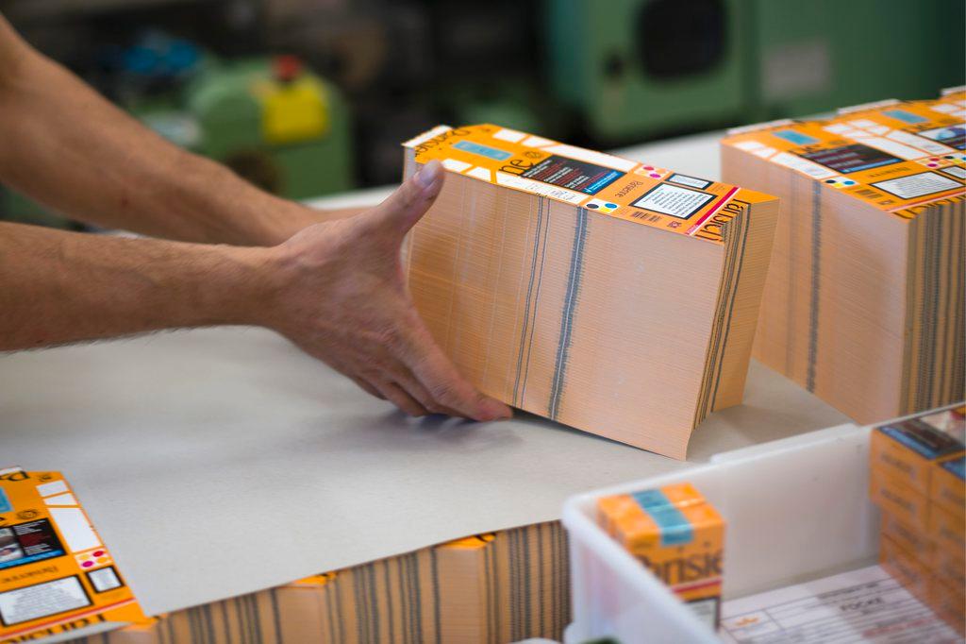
**Question:** I need the width of the cigarette pack with blue stripe at pixel (674,540). (in centimeters) A rough figure will do.
**Answer:** around 5 centimeters

**Question:** What's the depth of the sheet of paper on table at pixel (835,612) in this frame (centimeters)? A rough figure will do.
**Answer:** around 93 centimeters

**Question:** How long is the stacked product bundle at pixel (589,281) at its longest point (centimeters)? A rough figure will do.
**Answer:** around 26 centimeters

**Question:** Longest side of the cigarette pack with blue stripe at pixel (674,540) — how long (centimeters)? A rough figure will do.
**Answer:** around 8 centimeters

